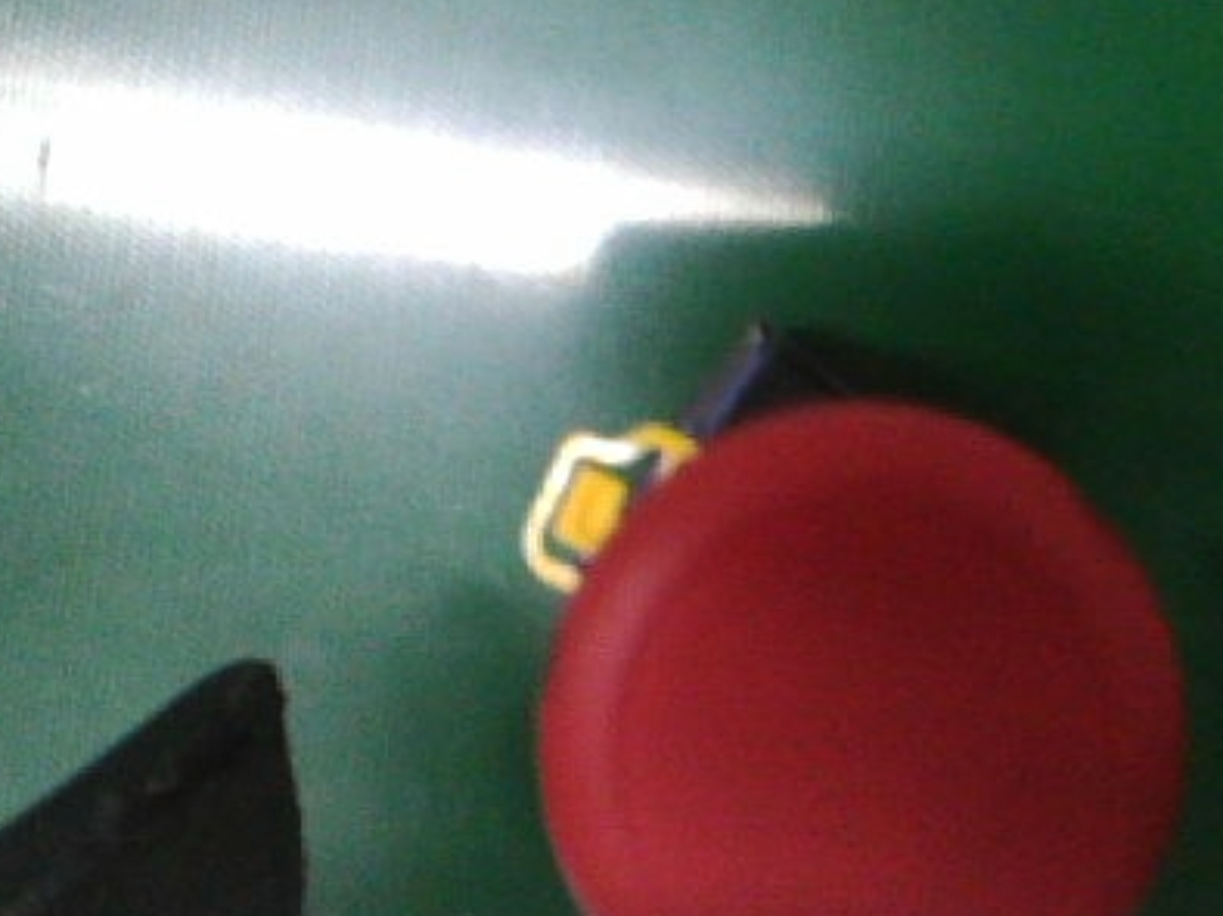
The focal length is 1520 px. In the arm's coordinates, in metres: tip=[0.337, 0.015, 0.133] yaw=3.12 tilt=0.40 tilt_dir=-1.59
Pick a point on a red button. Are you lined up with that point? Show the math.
Red button: at (864, 703)
Going straight down, the gripper lands at: (827, 768)
Gap right in the image: about 0.002 m
Gap up in the image: about 0.008 m
Image right, in the arm's axes = (cos(yaw), sin(yaw)) = (cos(3.12), sin(3.12)) = (-1.000, 0.022)
Image up, in the arm's axes = (-sin(yaw), cos(yaw)) = (-0.022, -1.000)
Move = gap right * image right + gap up * image up = 0.002 * (-1.000, 0.022) + 0.008 * (-0.022, -1.000) = (-0.002, -0.008) m
Target = tip + move = (0.337, 0.015) + (-0.002, -0.008) = (0.335, 0.007) m
Distance to move = sqrt((-0.002)^2 + (-0.008)^2) = 0.008 m
Lined up (within 0.02 m)? 0.008 < 0.02, so yes
